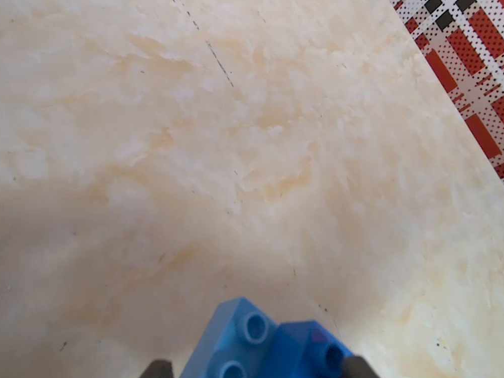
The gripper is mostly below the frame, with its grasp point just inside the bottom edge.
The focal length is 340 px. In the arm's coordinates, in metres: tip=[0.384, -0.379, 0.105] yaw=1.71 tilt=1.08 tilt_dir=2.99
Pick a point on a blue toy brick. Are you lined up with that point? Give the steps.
Blue toy brick: pixel (224, 364)
Where the gripper would land if it went straight down: (236, 377)
Offset right in the picture ≈ -0.005 m
Offset up in the picture ≈ 0.004 m
Picture right, in the arm's axes = (cos(yaw), sin(yaw)) = (cos(1.71), sin(1.71)) = (-0.139, 0.990)
Picture up, in the arm's axes = (-sin(yaw), cos(yaw)) = (-0.990, -0.139)
Move = offset right · picture right + offset up · picture up = -0.005 · (-0.139, 0.990) + 0.004 · (-0.990, -0.139) = (-0.003, -0.006) m
Target = tip + move = (0.384, -0.379) + (-0.003, -0.006) = (0.381, -0.385) m
Distance to move = √((-0.003)² + (-0.006)²) = 0.007 m
Lined up (within 0.02 m)? 0.007 < 0.02, so yes
